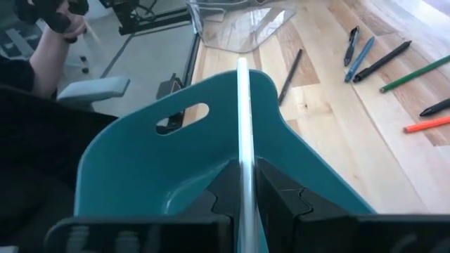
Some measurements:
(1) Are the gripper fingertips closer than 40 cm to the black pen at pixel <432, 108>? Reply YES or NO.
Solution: YES
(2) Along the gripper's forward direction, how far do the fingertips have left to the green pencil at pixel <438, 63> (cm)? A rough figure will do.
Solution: 26
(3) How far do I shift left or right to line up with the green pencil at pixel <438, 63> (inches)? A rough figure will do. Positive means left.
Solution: -12
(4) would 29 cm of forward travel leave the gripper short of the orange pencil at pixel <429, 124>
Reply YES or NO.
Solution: NO
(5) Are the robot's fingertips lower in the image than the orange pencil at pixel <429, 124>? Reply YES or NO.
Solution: YES
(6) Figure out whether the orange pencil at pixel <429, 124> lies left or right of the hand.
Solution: right
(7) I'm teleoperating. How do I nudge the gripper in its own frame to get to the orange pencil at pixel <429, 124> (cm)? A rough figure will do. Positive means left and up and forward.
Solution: (-24, -4, 16)
